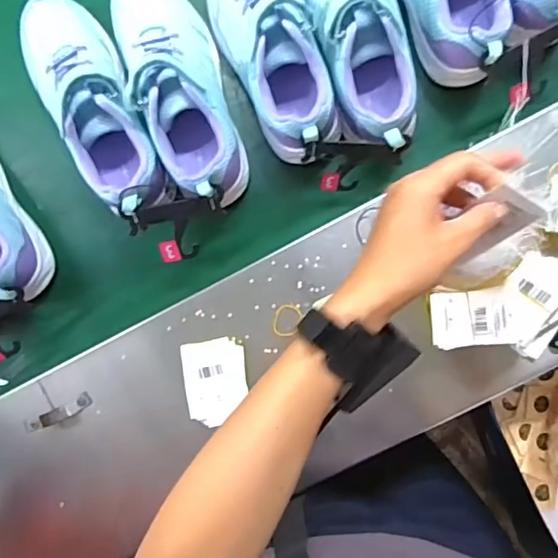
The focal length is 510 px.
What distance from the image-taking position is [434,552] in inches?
16.01

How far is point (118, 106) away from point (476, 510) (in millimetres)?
552

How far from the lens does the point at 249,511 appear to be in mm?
292

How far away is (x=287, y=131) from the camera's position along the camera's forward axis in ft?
1.59

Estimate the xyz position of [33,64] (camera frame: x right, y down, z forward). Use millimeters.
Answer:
(-243, -211, 524)

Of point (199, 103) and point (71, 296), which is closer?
point (199, 103)

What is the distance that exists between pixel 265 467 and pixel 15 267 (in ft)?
1.16

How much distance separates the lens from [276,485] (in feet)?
1.02

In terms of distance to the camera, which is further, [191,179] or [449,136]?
[449,136]

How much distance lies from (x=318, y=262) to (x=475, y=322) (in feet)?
0.54

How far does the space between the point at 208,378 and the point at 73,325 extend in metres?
0.17

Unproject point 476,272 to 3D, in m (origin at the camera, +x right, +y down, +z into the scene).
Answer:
(0.155, -0.004, 0.400)

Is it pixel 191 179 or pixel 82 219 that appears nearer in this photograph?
pixel 191 179

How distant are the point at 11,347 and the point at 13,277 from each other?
0.08 meters

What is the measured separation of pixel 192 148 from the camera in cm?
53.5

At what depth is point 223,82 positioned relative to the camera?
1.841 feet

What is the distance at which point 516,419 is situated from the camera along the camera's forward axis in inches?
26.40

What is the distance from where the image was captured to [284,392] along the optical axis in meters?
0.31

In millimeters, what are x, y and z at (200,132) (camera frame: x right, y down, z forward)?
(-81, -147, 534)

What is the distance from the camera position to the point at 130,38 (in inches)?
20.12

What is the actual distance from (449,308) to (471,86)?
9.07 inches
